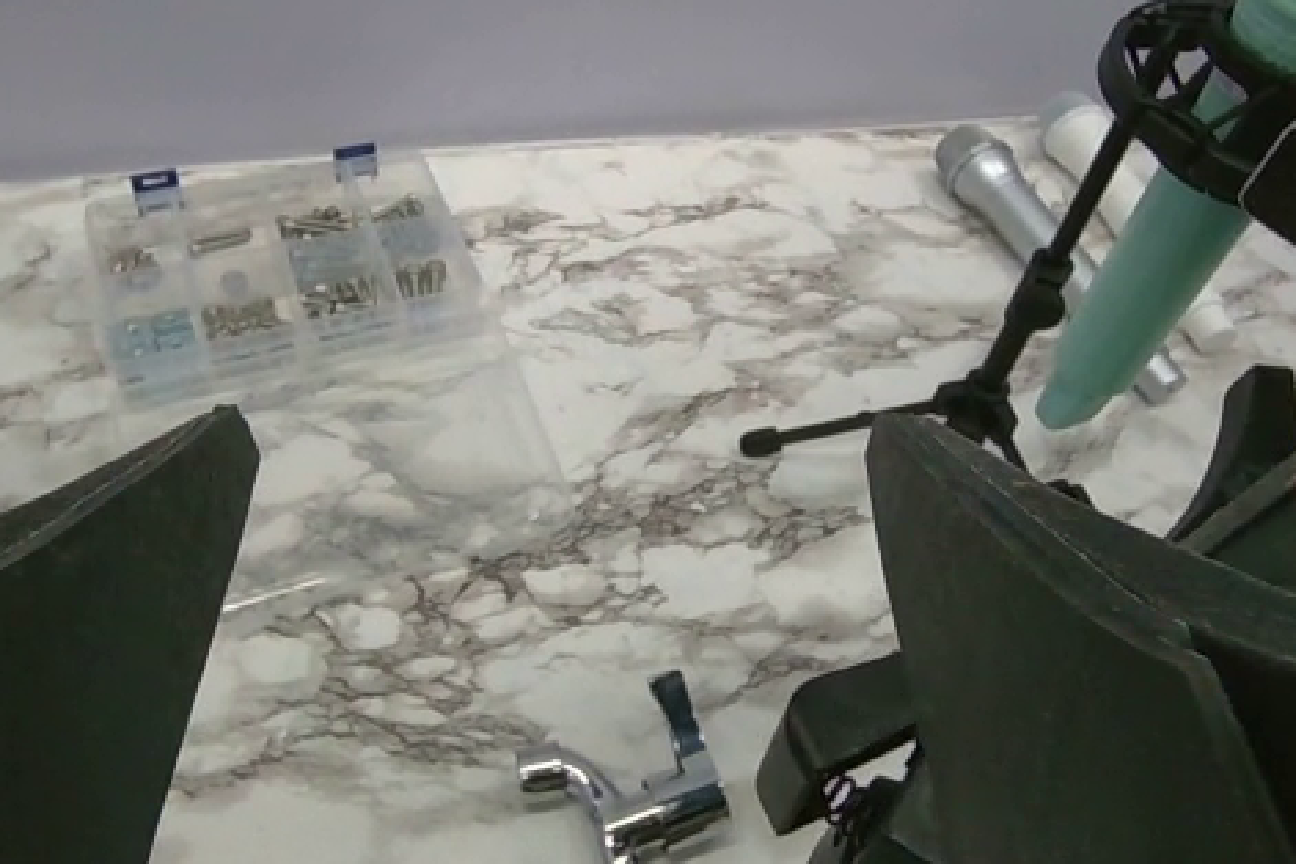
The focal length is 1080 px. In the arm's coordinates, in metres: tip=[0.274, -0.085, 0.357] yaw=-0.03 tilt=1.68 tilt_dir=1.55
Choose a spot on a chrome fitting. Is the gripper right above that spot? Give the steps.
Chrome fitting: pixel (620, 804)
Spot straight below the gripper: below the image
Error right in the image ~ 0.048 m
Error up in the image ~ 0.079 m
Image right, in the arm's axes = (cos(yaw), sin(yaw)) = (cos(-0.03), sin(-0.03)) = (1.000, -0.030)
Image up, in the arm's axes = (-sin(yaw), cos(yaw)) = (0.030, 1.000)
Move = error right * image right + error up * image up = 0.048 * (1.000, -0.030) + 0.079 * (0.030, 1.000) = (0.050, 0.078) m
Target = tip + move = (0.274, -0.085) + (0.050, 0.078) = (0.324, -0.007) m
Distance to move = sqrt(0.050**2 + 0.078**2) = 0.093 m
Lined up (within 0.02 m)? 0.093 >= 0.02, so no
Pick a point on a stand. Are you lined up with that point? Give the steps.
Stand: pixel (1044, 284)
Spot straight below the gripper: below the image
Error right in the image ~ 0.223 m
Error up in the image ~ 0.260 m
Image right, in the arm's axes = (cos(yaw), sin(yaw)) = (cos(-0.03), sin(-0.03)) = (1.000, -0.030)
Image up, in the arm's axes = (-sin(yaw), cos(yaw)) = (0.030, 1.000)
Move = error right * image right + error up * image up = 0.223 * (1.000, -0.030) + 0.260 * (0.030, 1.000) = (0.231, 0.253) m
Target = tip + move = (0.274, -0.085) + (0.231, 0.253) = (0.505, 0.168) m
Distance to move = sqrt(0.231**2 + 0.253**2) = 0.343 m
Lined up (within 0.02 m)? 0.343 >= 0.02, so no
